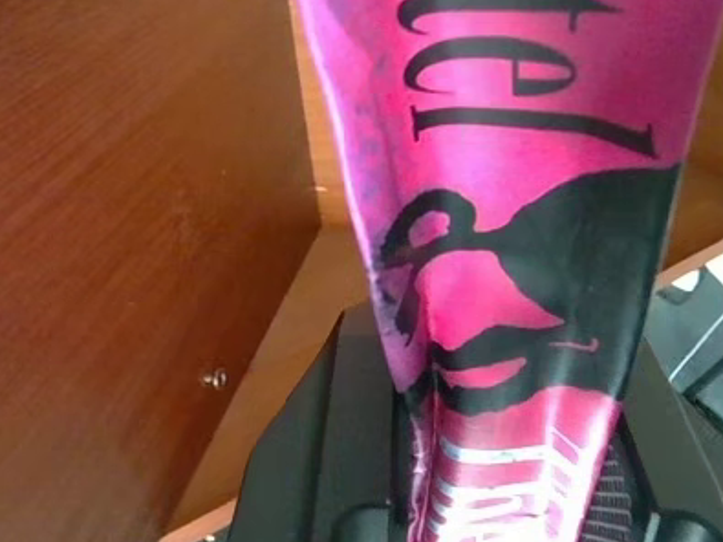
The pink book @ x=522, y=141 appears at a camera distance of 5.6 centimetres.
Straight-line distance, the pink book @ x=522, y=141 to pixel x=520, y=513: 3.8 centimetres.
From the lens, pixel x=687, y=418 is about 6.8 centimetres away.
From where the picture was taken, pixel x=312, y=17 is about 5.7 centimetres away.
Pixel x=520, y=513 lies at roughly 7.1 centimetres from the camera.
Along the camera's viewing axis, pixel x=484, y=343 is 6.1 centimetres out.
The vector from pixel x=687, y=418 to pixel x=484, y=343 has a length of 2.4 centimetres.
